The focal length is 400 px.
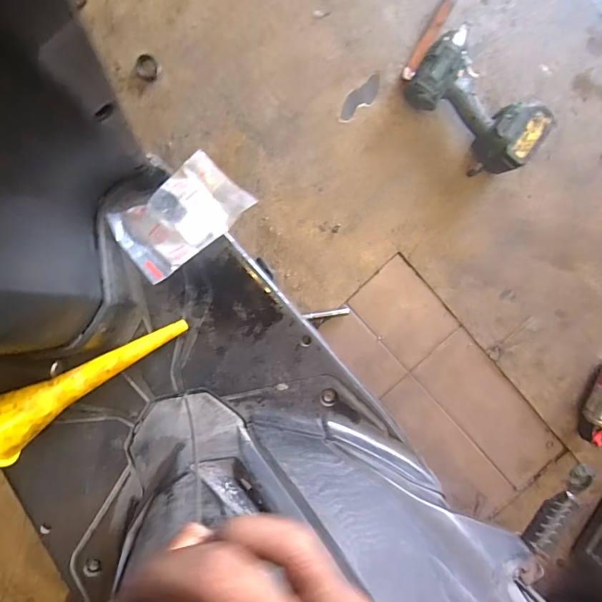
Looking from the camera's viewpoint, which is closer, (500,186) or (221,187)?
(221,187)

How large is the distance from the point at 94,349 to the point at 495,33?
87.7 centimetres

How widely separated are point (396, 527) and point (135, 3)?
33.00 inches

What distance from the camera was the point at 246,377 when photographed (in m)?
0.47

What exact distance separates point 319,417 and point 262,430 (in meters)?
0.07

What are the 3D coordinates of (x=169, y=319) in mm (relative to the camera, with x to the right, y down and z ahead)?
(-153, 21, 467)

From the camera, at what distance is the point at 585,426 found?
868 millimetres

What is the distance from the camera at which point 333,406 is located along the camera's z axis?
474 mm

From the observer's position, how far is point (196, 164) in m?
0.45

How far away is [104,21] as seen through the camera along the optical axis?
65.4 centimetres

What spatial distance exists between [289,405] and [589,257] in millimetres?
769

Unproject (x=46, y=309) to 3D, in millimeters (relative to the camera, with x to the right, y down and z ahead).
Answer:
(-211, 7, 331)

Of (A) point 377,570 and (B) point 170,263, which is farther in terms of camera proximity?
(B) point 170,263

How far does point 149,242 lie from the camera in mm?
432

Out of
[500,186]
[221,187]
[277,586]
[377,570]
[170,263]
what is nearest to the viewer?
[277,586]

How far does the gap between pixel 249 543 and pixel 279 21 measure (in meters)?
0.79

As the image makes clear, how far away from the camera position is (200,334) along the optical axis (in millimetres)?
472

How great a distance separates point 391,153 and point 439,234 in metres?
0.18

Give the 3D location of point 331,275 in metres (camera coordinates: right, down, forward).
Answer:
(0.058, -0.049, 0.765)

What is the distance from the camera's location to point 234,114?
70.1cm

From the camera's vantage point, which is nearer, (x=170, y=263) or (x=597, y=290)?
(x=170, y=263)

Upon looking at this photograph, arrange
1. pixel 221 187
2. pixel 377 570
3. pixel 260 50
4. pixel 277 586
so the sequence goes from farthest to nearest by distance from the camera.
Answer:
1. pixel 260 50
2. pixel 221 187
3. pixel 377 570
4. pixel 277 586

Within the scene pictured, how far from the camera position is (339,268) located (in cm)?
76.5
